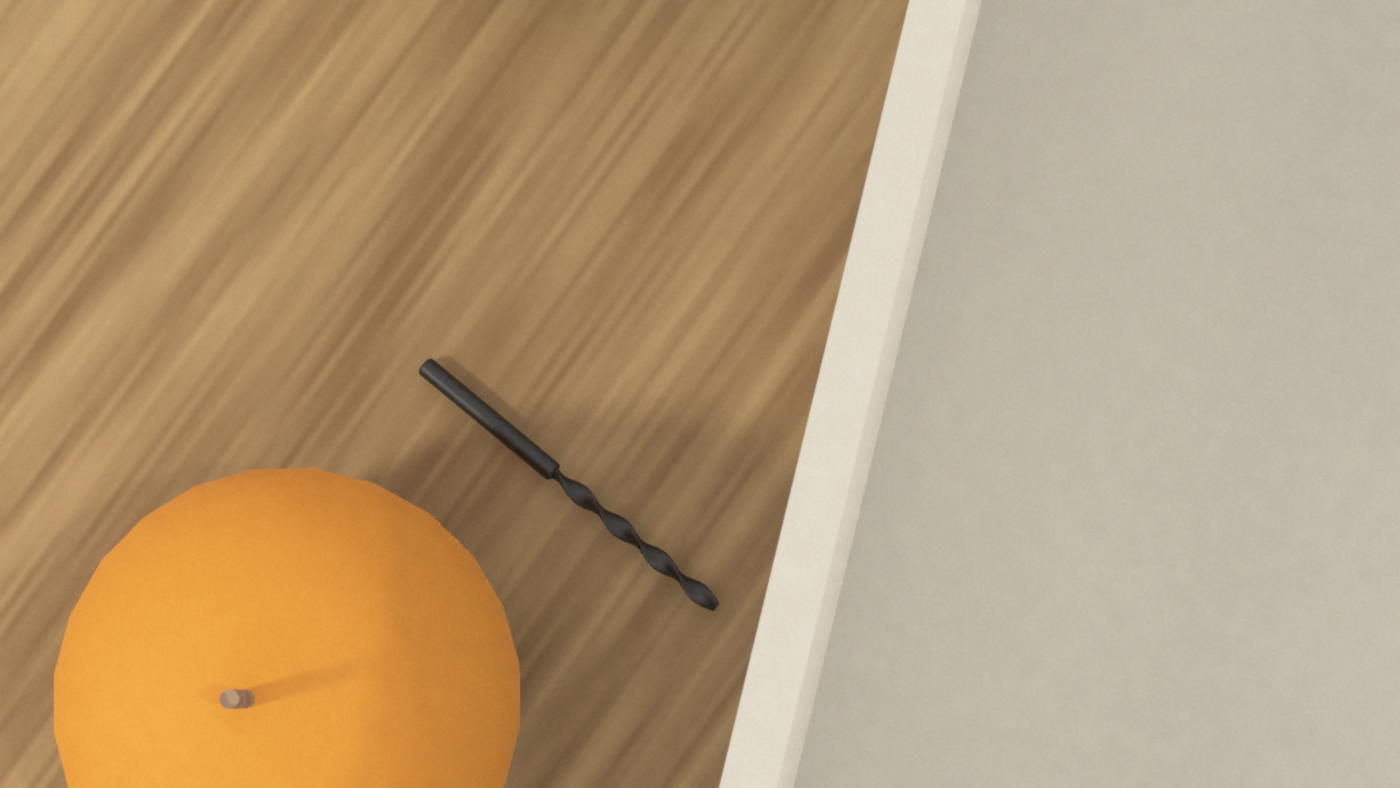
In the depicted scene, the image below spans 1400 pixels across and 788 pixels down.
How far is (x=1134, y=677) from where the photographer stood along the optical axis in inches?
17.03

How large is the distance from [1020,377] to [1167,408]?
23 millimetres

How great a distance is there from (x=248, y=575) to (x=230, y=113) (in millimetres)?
95

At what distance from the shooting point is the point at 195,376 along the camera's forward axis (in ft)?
1.468

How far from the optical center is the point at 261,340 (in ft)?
1.468

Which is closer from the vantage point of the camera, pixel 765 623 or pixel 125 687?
pixel 765 623

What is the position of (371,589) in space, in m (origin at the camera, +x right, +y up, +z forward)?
(-0.044, -0.026, 0.388)

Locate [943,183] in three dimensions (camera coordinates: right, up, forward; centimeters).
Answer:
(3.7, 3.2, 44.2)

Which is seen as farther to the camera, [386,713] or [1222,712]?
[1222,712]

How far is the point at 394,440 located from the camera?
0.445m

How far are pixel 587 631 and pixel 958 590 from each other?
0.057m

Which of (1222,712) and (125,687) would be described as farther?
(1222,712)

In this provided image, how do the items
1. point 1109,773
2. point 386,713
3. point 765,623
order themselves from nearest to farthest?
point 765,623
point 386,713
point 1109,773

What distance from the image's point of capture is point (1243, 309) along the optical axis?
1.435ft

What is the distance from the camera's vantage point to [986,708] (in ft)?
1.421

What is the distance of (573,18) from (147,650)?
0.411 feet

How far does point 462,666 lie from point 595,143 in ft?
0.313

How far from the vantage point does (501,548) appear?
0.442 m

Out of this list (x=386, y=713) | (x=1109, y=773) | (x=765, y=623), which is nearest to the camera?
(x=765, y=623)

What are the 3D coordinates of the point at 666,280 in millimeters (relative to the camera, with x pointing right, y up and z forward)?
(-5, 17, 445)

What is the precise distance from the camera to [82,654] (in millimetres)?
393

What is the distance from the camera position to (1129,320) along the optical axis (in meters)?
0.438
